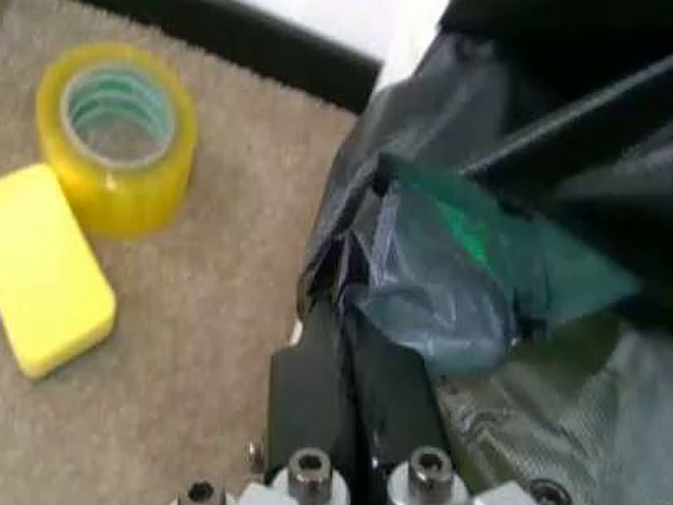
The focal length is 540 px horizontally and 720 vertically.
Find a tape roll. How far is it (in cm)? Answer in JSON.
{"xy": [122, 181], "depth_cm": 39.9}
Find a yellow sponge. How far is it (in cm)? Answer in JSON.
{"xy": [53, 296], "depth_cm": 36.1}
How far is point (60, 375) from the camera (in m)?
0.370
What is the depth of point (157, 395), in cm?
38.6
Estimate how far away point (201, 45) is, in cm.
52.4
